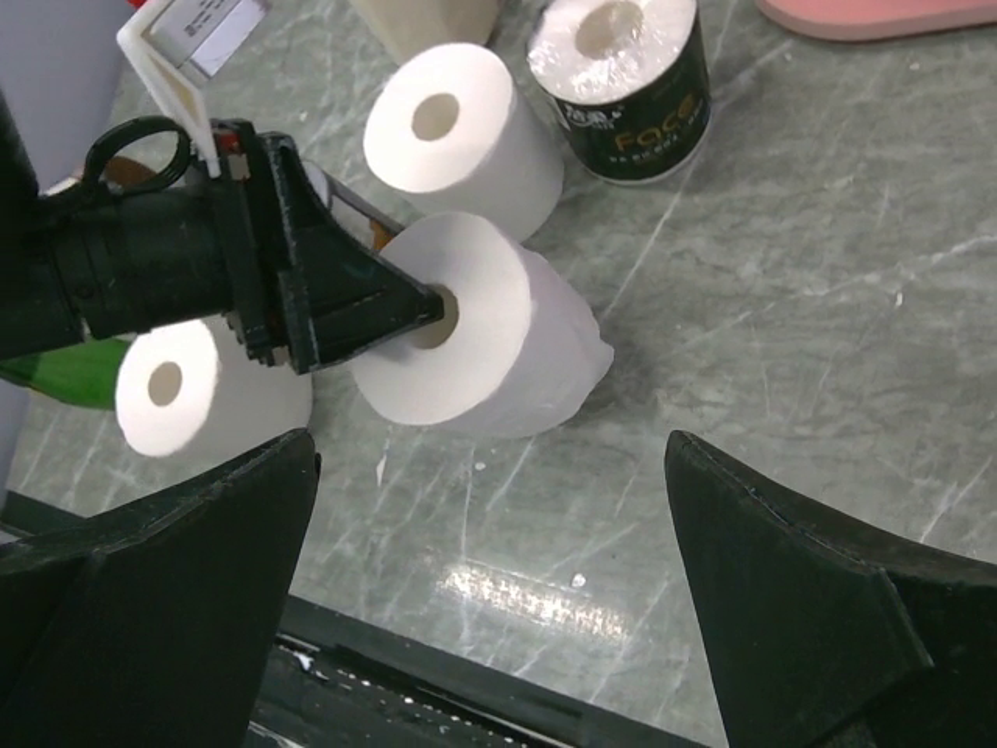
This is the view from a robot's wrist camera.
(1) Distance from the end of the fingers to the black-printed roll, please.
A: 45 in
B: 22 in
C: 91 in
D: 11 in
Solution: D
